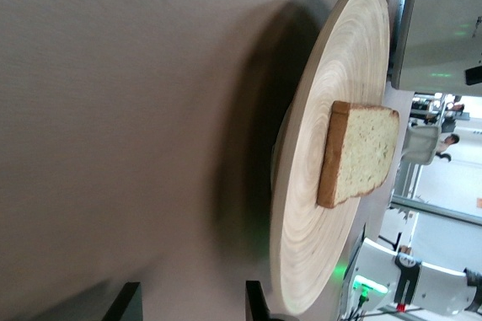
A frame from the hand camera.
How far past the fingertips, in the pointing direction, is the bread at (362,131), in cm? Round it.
16

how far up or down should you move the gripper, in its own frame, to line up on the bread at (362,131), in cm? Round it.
9 up

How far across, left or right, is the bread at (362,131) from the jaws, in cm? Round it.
15 right

